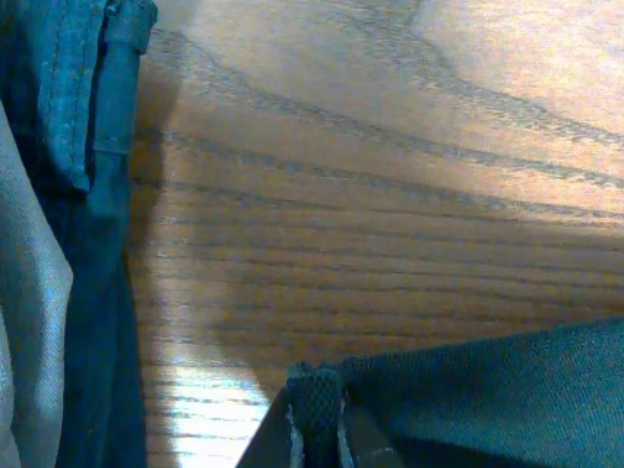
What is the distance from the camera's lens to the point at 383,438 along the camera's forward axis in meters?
0.071

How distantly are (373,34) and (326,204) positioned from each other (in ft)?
0.187

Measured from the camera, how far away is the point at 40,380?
0.304ft

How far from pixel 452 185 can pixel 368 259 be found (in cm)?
3.6

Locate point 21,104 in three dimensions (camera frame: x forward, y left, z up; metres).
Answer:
(0.104, 0.063, 0.028)

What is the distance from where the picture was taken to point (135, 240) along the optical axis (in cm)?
14.7

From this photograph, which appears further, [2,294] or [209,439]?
[209,439]

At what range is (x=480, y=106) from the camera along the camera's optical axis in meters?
0.153

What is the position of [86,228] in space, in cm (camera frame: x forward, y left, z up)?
(11.3, 5.3, 0.1)

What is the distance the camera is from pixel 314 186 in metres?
0.150

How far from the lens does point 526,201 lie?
15.1 centimetres

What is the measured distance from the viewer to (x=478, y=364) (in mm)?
139

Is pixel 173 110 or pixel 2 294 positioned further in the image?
pixel 173 110

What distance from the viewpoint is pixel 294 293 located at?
0.485ft

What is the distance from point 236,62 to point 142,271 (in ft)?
0.235

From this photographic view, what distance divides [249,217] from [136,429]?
0.232 ft

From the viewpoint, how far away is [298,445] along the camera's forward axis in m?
0.071

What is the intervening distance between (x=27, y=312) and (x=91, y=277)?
2.3 centimetres

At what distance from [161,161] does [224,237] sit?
0.031 m

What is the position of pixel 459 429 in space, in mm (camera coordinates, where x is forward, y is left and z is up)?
(141, -44, -59)
